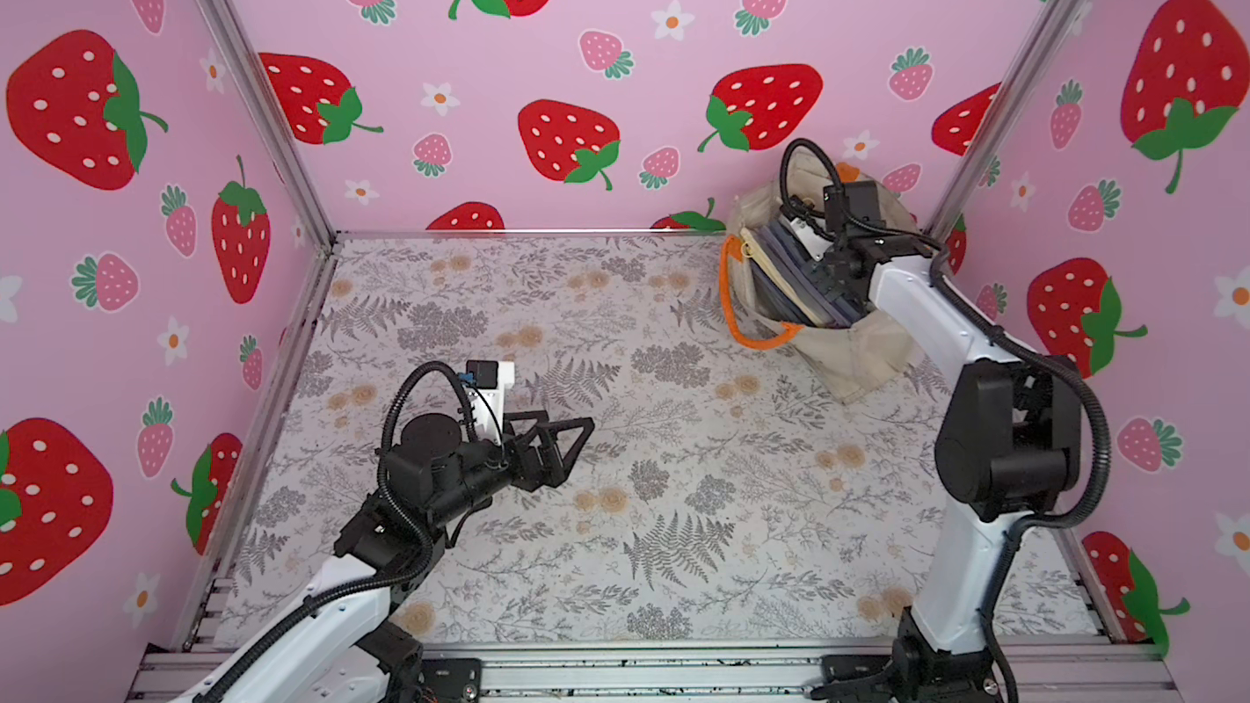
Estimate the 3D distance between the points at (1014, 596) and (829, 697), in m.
0.290
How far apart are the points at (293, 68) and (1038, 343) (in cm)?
123.6
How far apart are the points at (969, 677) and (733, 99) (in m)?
0.827
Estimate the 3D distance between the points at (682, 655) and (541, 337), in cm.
51.6
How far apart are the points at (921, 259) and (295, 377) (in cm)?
93.6
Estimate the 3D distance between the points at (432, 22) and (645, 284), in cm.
55.1
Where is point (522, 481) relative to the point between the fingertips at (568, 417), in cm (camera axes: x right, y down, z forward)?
-4.6, 5.3, -8.0
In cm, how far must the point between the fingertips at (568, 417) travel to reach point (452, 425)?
18.4
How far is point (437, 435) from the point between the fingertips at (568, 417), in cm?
19.9
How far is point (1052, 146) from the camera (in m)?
0.959
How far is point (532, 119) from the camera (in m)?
1.080
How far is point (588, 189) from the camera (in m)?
1.196
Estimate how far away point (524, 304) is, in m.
1.138
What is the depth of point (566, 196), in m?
1.203
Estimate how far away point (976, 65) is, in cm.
101.5
